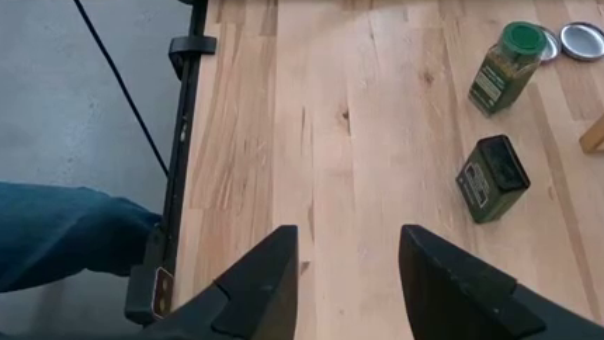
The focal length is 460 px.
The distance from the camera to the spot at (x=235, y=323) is 2.4 inches.
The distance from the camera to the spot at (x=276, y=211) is 19.2 inches.
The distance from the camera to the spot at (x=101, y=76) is 59.0 inches.
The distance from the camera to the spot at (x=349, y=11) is 24.3 inches.
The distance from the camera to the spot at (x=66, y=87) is 58.3 inches.
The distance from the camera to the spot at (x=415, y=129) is 20.8 inches.
